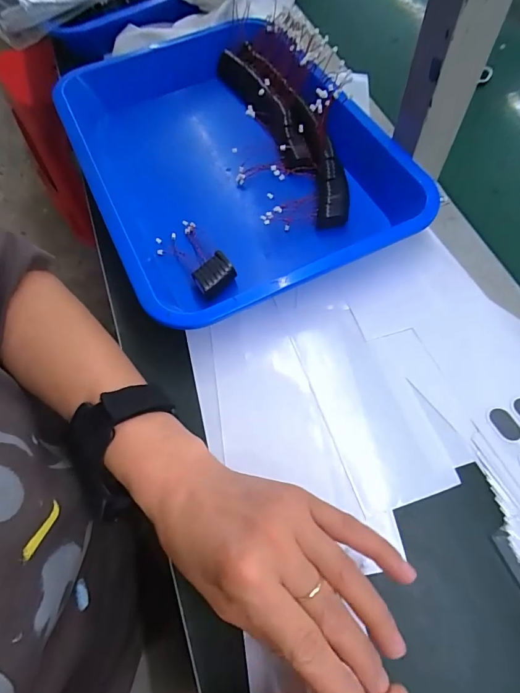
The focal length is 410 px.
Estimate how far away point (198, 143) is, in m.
0.38
